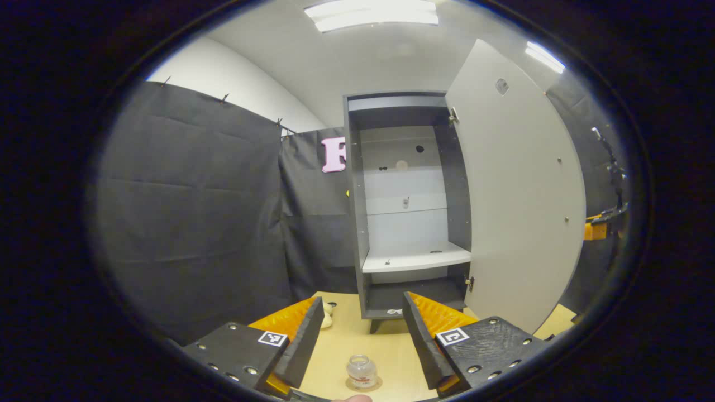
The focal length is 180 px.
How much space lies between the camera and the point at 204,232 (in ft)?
2.166

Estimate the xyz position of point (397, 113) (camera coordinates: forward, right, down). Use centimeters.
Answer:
(60.2, 16.1, -39.6)

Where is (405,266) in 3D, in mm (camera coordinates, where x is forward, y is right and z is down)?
(472, 140, 205)

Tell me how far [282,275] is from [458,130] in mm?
1326

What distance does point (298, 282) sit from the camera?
109.5cm

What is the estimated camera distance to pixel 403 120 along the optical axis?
2.205 ft

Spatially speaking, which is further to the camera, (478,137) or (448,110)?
(448,110)

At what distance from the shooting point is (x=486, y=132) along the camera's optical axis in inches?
12.99

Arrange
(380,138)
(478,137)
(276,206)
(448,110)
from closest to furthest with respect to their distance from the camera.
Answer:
1. (478,137)
2. (448,110)
3. (380,138)
4. (276,206)

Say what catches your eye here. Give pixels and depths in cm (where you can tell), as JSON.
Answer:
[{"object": "open cabinet", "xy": [410, 206], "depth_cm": 73.7}, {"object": "table", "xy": [391, 346]}, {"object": "bottle", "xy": [361, 371]}]

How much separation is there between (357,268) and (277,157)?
1.213 metres

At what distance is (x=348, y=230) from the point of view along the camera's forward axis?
1107mm

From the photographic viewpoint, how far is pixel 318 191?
1194mm

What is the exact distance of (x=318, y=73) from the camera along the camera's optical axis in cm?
162.4

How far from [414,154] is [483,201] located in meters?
0.441

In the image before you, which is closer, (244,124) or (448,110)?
(448,110)

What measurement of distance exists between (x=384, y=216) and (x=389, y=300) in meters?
0.391

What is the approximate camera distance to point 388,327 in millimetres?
537
